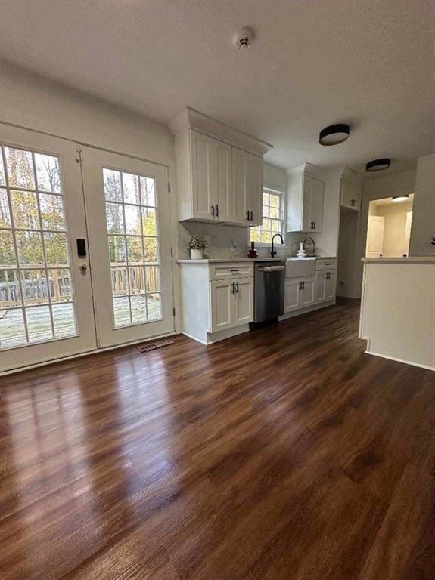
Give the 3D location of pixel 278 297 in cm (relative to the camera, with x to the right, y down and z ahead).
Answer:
(88, 10, 344)

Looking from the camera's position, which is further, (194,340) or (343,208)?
(343,208)

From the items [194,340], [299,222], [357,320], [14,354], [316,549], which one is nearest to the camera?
[316,549]

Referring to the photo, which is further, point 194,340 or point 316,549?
point 194,340

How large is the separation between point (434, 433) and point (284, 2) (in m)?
2.70

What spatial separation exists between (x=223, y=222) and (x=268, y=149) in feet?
4.28

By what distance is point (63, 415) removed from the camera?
5.07ft

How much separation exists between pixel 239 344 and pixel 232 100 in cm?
254

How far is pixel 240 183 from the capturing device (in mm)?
3127

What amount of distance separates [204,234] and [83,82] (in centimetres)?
186

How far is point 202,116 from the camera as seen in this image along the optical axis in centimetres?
256

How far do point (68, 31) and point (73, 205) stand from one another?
3.96 feet

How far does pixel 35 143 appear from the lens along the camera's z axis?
2064 millimetres

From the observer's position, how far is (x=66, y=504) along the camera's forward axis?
3.23ft

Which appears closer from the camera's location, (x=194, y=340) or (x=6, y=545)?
(x=6, y=545)

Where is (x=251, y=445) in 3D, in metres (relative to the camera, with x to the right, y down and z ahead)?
(0.18, 0.84, 1.28)

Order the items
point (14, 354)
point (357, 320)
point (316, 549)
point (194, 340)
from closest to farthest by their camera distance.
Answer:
1. point (316, 549)
2. point (14, 354)
3. point (194, 340)
4. point (357, 320)

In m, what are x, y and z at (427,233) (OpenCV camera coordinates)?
(3.37, -0.90, 3.82)

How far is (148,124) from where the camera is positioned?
8.73ft

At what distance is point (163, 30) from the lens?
1.62 meters

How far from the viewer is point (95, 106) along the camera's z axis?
2.32 metres

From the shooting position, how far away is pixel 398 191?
4613mm

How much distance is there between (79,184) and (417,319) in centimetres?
335
